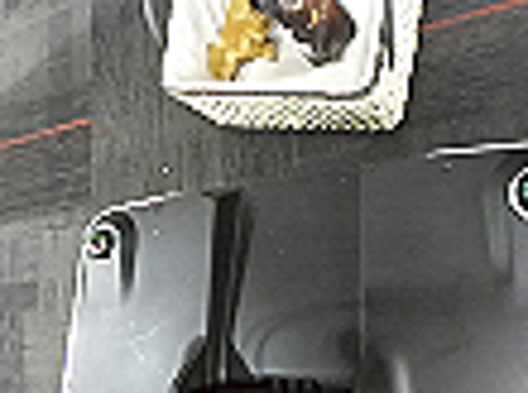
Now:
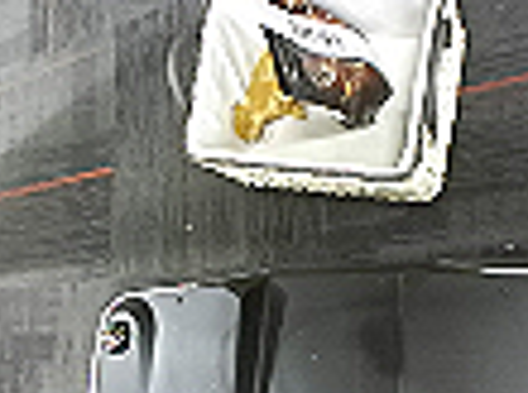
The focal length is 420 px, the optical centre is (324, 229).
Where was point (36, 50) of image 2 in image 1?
[9, 7]
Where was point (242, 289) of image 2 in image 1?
[217, 194]
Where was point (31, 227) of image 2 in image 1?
[10, 180]
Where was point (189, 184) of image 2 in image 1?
[166, 129]
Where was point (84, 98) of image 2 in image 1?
[60, 51]
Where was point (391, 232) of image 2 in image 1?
[357, 160]
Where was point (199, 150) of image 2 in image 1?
[175, 83]
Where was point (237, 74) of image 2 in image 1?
[211, 15]
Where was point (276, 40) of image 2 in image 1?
out of view
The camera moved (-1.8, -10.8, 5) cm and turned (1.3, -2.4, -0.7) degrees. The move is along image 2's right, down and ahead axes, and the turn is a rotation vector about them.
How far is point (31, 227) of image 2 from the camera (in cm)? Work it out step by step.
Match in image 1: (10, 180)
Lens distortion: small
With the camera's turn undone = (10, 180) rotated by (-1.3, 2.4, 0.7) degrees = (38, 187)
Disparity in y = 187 - 227 = -40 px
Pixels from centre = 187 - 229 = -42 px
Depth = (focal length · move down - pixels from centre · move ahead) / disparity = (420 · (-10.8) - (-42) · 5) / (-40) = (-4536 - (-210)) / (-40) = -4326 / (-40) = 108.2 cm
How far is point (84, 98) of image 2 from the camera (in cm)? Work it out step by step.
Match in image 1: (60, 51)
Lens distortion: small
With the camera's turn undone = (60, 51) rotated by (-1.3, 2.4, 0.7) degrees = (88, 63)
Disparity in y = 63 - 98 = -35 px
Pixels from centre = 63 - 229 = -166 px
Depth = (focal length · move down - pixels from centre · move ahead) / disparity = (420 · (-10.8) - (-166) · 5) / (-35) = (-4536 - (-830)) / (-35) = -3706 / (-35) = 105.9 cm
